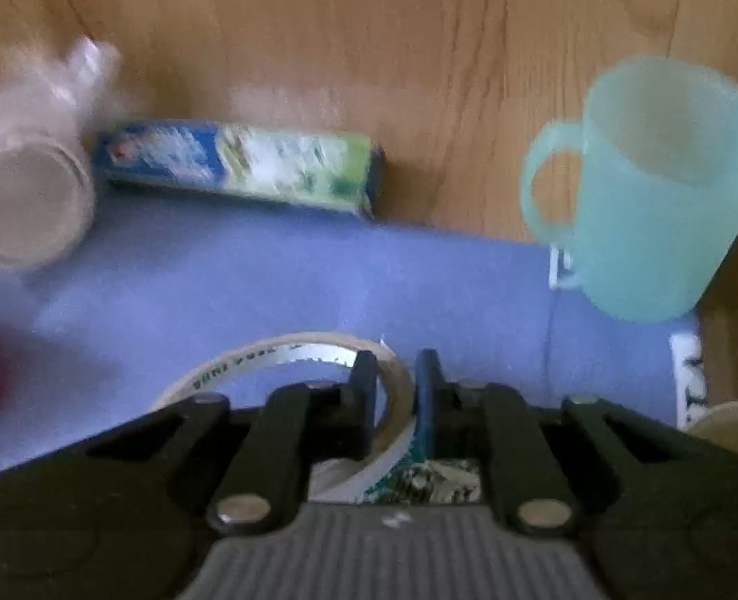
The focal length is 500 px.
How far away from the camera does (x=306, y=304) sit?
0.233 metres

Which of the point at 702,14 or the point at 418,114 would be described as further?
the point at 418,114

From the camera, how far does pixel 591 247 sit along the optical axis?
0.694 ft

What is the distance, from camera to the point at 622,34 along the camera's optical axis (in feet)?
0.715

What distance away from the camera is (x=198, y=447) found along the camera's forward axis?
0.245 ft

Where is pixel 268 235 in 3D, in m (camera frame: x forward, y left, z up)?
(0.265, 0.053, 0.034)

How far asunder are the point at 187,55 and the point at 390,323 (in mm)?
252

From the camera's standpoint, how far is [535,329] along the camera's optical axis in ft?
0.698

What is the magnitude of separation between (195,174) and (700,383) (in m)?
0.283

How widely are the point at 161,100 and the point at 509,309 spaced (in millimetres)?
290

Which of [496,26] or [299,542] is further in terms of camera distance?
[496,26]

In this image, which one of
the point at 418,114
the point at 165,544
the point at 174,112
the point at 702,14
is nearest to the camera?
the point at 165,544

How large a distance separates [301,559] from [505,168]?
268 mm

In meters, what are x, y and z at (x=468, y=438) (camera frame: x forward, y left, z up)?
(0.093, -0.018, -0.026)

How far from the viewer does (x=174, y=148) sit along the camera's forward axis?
290 millimetres

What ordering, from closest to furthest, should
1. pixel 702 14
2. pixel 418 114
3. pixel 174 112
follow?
pixel 702 14 → pixel 418 114 → pixel 174 112

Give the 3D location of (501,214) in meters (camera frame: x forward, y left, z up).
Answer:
(0.266, -0.071, 0.046)

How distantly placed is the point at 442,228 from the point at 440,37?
0.110 metres

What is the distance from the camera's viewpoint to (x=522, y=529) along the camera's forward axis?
0.185 feet

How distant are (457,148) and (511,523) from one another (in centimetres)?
26.4

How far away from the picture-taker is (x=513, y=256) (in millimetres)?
242

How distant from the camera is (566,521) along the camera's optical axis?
0.056m
